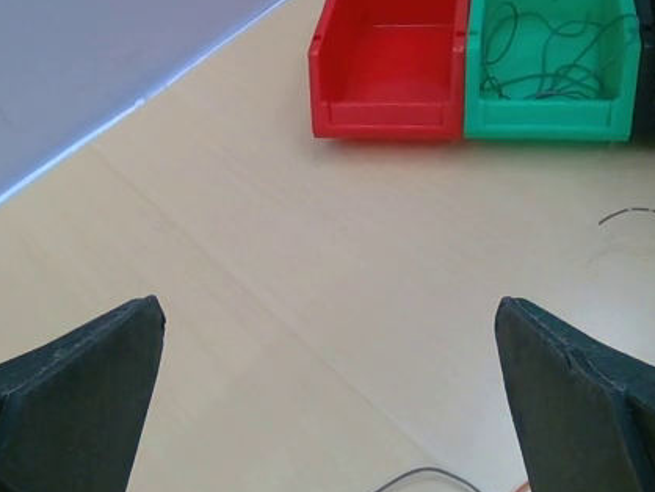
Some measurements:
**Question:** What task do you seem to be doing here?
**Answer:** I seem to be sorting wires or cables into bins.

**Question:** checking depth order, the spot at pixel (467,94) or the spot at pixel (63,61) nearer the camera?
**Answer:** spot at pixel (467,94)

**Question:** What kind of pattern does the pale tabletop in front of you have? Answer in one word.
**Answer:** Woodgrain

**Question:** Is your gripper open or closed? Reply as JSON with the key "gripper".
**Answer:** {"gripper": "open"}

**Question:** How do the spot at pixel (61,447) and the red bin at (387,116) compare, which is closer to the camera?
**Answer:** spot at pixel (61,447)

**Question:** I'm trying to tell which is farther from the camera, the spot at pixel (58,235) or the spot at pixel (174,450).
**Answer:** spot at pixel (58,235)

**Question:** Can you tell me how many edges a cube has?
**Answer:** 12 edges

**Question:** how far is the red bin at (387,116) from the green bin at (546,118) in real life
(Unit: mm) No need to be exact. Number only.
**Answer:** 119

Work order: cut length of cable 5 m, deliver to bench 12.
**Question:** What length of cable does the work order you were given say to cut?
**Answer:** 5 m

